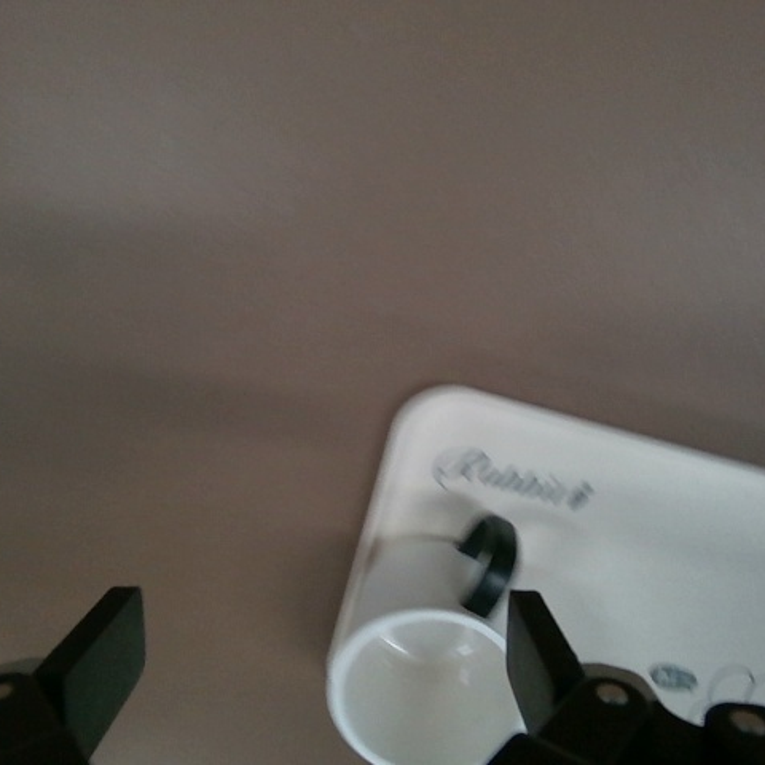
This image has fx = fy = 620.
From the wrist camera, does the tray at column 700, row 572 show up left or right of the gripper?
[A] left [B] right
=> B
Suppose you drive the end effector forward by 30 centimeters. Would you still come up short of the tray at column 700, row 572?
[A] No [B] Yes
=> A
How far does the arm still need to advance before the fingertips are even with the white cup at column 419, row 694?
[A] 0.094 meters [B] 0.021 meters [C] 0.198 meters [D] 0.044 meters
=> C
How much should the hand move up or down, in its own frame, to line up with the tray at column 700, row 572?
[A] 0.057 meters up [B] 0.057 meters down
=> B
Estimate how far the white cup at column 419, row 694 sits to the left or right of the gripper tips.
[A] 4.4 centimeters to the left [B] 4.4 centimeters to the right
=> B
